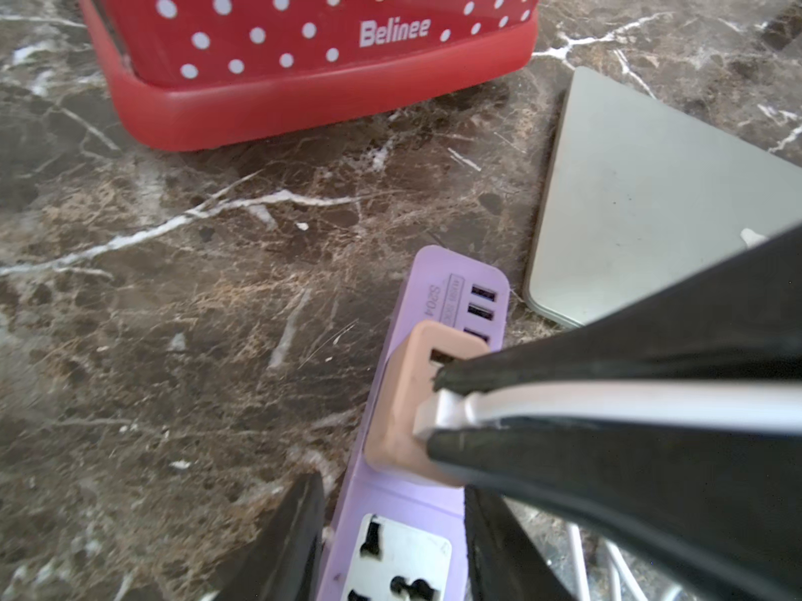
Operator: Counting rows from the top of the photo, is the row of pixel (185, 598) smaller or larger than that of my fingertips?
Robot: The row number is larger for pixel (185, 598).
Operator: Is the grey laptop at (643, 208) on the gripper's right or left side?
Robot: right
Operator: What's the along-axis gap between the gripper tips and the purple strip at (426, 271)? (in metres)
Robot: About 0.085 metres.
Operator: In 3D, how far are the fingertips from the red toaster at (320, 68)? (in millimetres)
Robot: The gap is 187 millimetres.
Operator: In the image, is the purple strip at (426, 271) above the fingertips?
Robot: Yes.
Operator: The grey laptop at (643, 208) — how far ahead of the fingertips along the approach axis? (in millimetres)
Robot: 164 millimetres.
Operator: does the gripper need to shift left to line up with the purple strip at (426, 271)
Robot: No.
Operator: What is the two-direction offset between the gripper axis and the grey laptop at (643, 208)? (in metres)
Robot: It's 0.169 metres right and 0.038 metres up in the gripper's frame.
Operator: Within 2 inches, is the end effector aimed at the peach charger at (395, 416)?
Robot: Yes.
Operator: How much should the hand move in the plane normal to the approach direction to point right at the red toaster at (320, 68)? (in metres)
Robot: Aligning the claw with the red toaster at (320, 68) in the gripper frame takes 0.037 metres left and 0.110 metres up.
